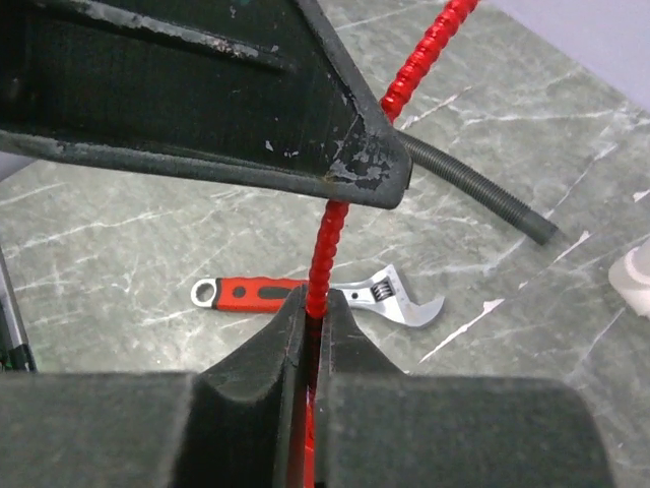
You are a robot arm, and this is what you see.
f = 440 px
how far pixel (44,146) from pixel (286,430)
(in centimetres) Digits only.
5.8
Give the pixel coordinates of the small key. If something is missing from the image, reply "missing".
missing
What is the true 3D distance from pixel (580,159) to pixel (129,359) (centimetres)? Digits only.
52.1
